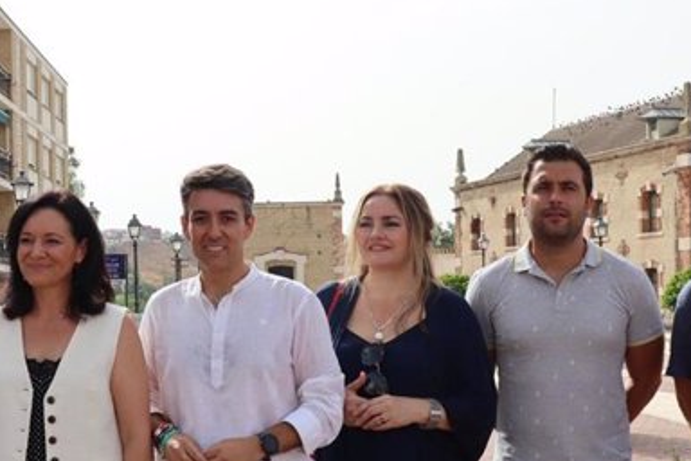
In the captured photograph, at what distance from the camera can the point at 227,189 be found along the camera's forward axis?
11.2 feet

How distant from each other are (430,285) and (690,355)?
985 mm

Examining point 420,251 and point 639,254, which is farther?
point 639,254

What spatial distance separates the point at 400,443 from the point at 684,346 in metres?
1.13

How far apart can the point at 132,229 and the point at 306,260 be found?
1159 inches

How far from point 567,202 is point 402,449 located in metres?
1.13

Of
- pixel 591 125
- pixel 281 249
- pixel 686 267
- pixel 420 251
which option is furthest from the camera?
pixel 281 249

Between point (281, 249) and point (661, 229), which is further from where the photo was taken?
point (281, 249)

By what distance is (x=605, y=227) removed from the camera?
36.1 meters

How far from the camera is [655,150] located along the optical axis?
3887 cm

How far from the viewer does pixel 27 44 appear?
4150 cm

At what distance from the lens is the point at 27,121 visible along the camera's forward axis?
41.4m

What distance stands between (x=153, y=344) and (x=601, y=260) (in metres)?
1.72

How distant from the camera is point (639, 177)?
130 ft

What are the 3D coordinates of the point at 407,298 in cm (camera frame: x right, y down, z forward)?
(22, 25, 370)

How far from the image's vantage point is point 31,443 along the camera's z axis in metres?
3.14

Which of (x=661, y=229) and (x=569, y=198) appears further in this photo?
(x=661, y=229)

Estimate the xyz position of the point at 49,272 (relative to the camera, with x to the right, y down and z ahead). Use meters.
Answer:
(-0.95, 0.13, 3.22)

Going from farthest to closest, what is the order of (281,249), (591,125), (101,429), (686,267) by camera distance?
(281,249) > (591,125) > (686,267) > (101,429)

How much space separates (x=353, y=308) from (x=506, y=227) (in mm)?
43537

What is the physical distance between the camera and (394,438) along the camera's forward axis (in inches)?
140

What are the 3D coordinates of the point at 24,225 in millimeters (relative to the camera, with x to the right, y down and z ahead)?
(-1042, -15, 3277)

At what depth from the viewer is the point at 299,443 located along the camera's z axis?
10.7 feet
